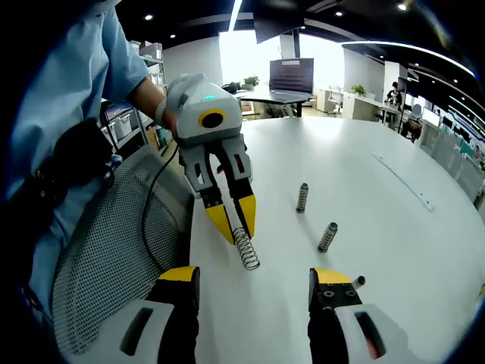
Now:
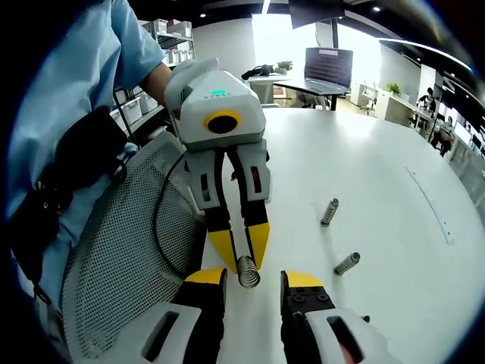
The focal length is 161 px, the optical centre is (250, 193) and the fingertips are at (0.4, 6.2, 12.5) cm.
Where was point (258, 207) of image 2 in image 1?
[244, 185]
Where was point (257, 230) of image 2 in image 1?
[246, 203]
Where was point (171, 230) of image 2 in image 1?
[158, 234]
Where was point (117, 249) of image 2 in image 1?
[106, 250]
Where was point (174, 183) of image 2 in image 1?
[157, 194]
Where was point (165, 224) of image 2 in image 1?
[152, 229]
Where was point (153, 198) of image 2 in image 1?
[139, 206]
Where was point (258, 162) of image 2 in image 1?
[239, 150]
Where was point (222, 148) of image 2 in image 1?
[210, 142]
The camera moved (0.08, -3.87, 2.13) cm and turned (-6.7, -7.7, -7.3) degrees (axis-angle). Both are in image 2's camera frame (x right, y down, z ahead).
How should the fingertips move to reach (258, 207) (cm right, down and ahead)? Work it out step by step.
In image 1: (244, 185)
Lens distortion: small
With the camera's turn undone = (244, 185) rotated by (6.7, 7.7, 7.3) degrees = (268, 167)
Parallax in y = 167 - 207 = -40 px
Pixels from centre = 167 - 193 = -26 px
Depth = (focal length * move down - pixels from centre * move ahead) / parallax = (161 * (-3.87) - (-26) * 2.13) / (-40) = (-623.07 - (-55.38)) / (-40) = -567.69 / (-40) = 14.2 cm
Right of the camera = (x - centre x) * depth / focal length = (258 - 250) * 14.2 / 161 = 0.7 cm
Down from the camera = (y - centre y) * depth / focal length = (207 - 193) * 14.2 / 161 = 1.2 cm
From the fingertips = (right, down, depth) - fingertips = (0.7, 1.2, 14.2) - (0.4, 6.2, 12.5) = (0.3, -5.0, 1.7) cm
Between the fingers? no
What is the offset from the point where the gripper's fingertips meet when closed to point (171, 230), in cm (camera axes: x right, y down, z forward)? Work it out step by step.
In image 1: (158, 234)
Lens distortion: noticeable, but triangulation still works here
With the camera's turn undone = (158, 234) rotated by (6.7, 7.7, 7.3) degrees = (183, 203)
Parallax in y = 203 - 230 = -27 px
Pixels from centre = 203 - 193 = 10 px
Depth = (focal length * move down - pixels from centre * move ahead) / parallax = (161 * (-3.87) - 10 * 2.13) / (-27) = (-623.07 - 21.3) / (-27) = -644.37 / (-27) = 23.9 cm
Right of the camera: about -13.0 cm
Down from the camera: about 6.0 cm
From the fingertips = (right, down, depth) - fingertips = (-13.0, 6.0, 23.9) - (0.4, 6.2, 12.5) = (-13.4, -0.2, 11.4) cm
Between the fingers? no
